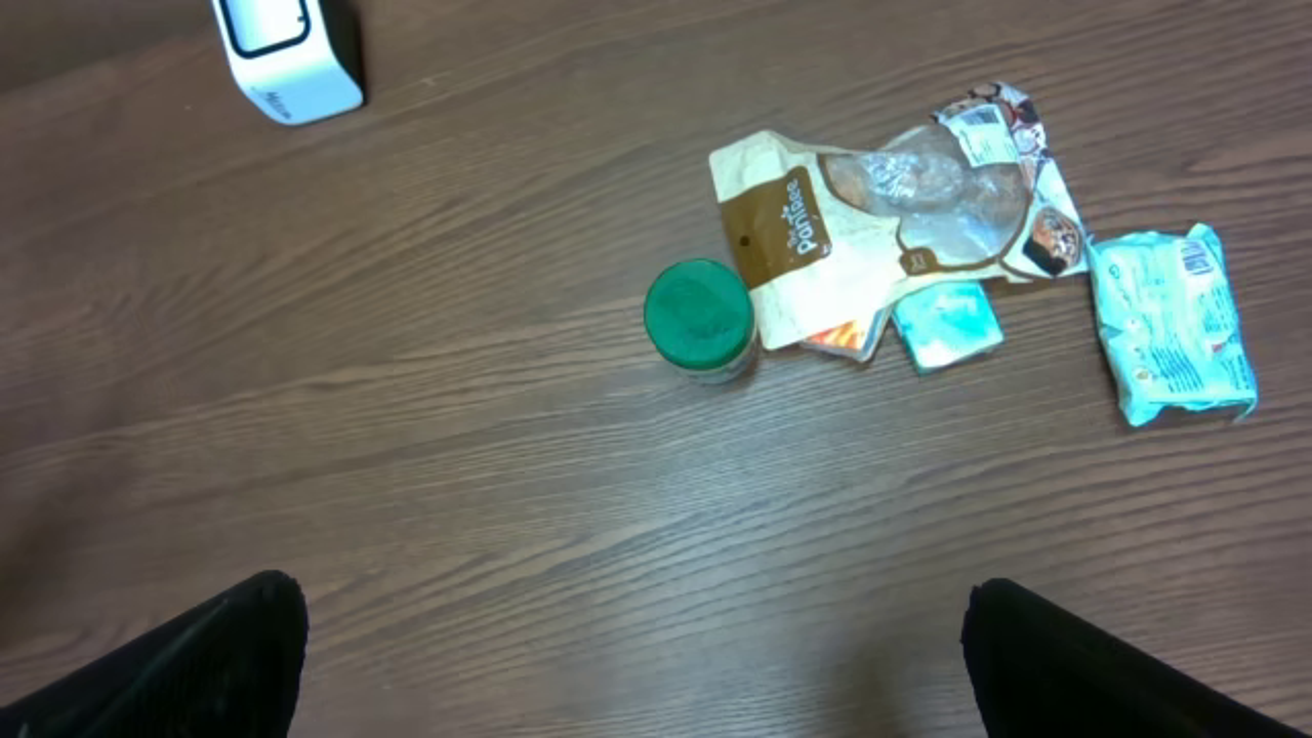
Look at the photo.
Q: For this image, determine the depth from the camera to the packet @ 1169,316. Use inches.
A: 15.7
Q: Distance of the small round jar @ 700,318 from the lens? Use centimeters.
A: 39.9
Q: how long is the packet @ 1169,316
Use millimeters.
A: 114
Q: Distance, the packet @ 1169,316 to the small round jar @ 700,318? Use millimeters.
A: 285
